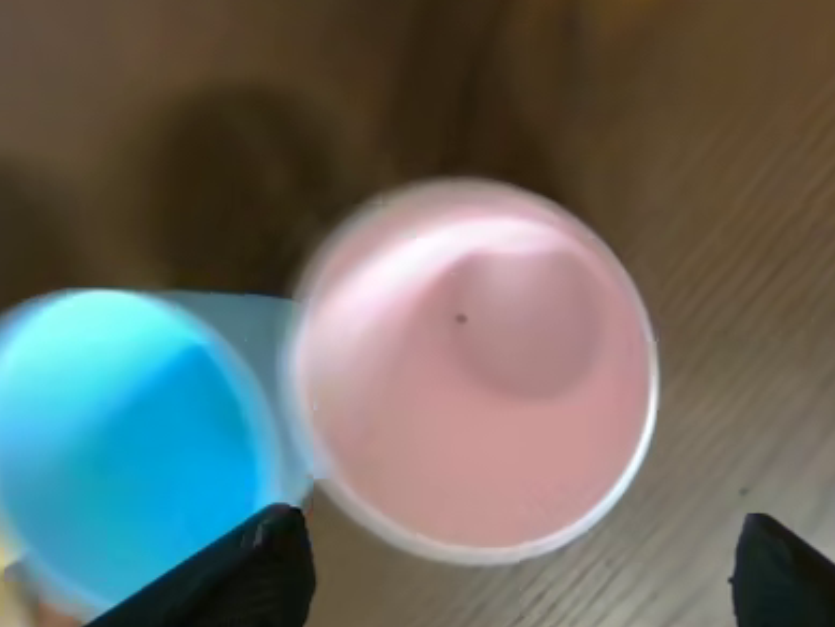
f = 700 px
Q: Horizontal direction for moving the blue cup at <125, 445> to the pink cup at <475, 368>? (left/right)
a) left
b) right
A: b
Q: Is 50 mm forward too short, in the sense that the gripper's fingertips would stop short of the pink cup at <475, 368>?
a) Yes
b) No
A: a
